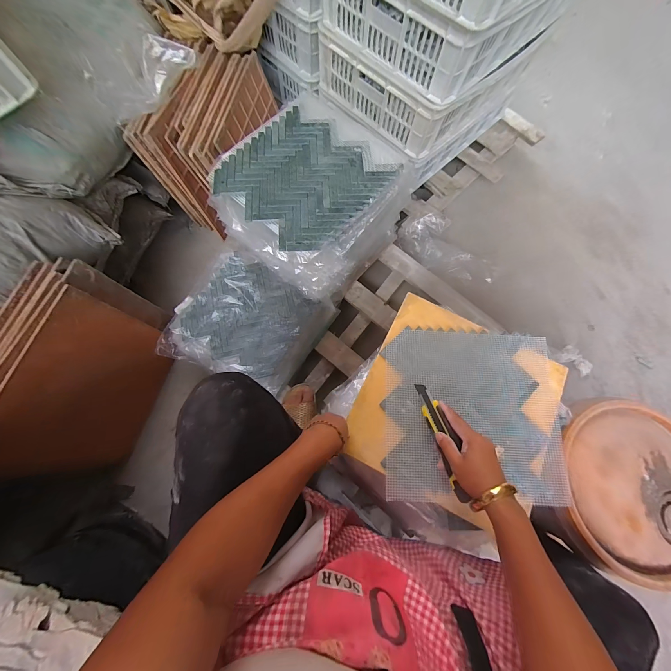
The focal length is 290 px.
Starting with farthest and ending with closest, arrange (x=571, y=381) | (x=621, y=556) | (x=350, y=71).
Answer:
1. (x=571, y=381)
2. (x=350, y=71)
3. (x=621, y=556)

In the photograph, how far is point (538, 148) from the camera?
3.421ft

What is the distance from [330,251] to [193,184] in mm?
438

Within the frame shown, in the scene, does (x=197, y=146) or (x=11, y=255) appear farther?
(x=197, y=146)

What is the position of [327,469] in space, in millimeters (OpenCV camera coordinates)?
(-21, 348, 753)

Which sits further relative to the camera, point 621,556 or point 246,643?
point 621,556

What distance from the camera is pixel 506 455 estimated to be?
471mm

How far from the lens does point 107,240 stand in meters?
0.626

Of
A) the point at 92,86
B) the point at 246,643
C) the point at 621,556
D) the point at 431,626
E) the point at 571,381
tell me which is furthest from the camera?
the point at 571,381

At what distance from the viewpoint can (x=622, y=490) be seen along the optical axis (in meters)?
0.472

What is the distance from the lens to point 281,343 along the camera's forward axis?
2.356 feet

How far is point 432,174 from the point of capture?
0.923 m

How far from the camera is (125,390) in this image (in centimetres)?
69.3

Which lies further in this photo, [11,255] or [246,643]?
[11,255]

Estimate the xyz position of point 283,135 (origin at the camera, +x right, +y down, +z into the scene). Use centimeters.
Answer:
(-10.6, -40.5, 58.7)

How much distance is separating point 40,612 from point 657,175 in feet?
5.963

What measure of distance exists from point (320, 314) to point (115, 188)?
54.0 cm

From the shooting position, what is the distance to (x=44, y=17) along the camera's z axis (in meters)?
0.552

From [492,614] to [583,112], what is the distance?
1.641 m

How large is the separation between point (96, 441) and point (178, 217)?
0.623 meters

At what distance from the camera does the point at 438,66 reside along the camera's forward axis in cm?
59.3

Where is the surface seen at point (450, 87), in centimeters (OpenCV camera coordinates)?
(24.4, -52.9, 62.0)

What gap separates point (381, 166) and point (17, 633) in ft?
2.683
